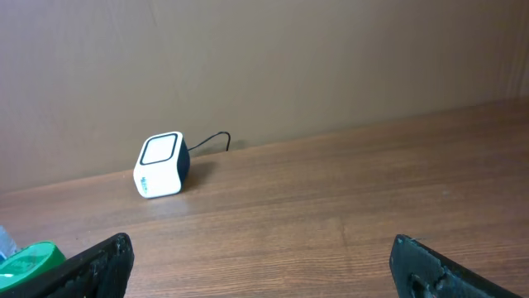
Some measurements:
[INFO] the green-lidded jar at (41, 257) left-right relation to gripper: left
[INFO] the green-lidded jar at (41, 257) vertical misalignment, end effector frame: down 16 centimeters
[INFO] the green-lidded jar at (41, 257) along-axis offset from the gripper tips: 14 centimeters
